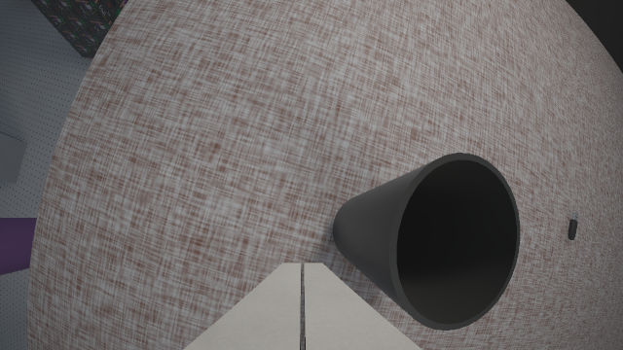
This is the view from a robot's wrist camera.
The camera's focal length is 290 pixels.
Question: Report the depth value at the surface at x=124, y=223.
A. 48 millimeters
B. 93 millimeters
C. 178 millimeters
D. 343 millimeters
Answer: C.

Question: The cup located at x=435, y=239 is how far from the camera?
A. 82 millimeters
B. 19 millimeters
C. 172 millimeters
D. 39 millimeters
Answer: C.

Question: What's the range from the camera to the surface at x=557, y=25?
A. 2060 millimeters
B. 1131 millimeters
C. 341 millimeters
D. 621 millimeters
Answer: C.

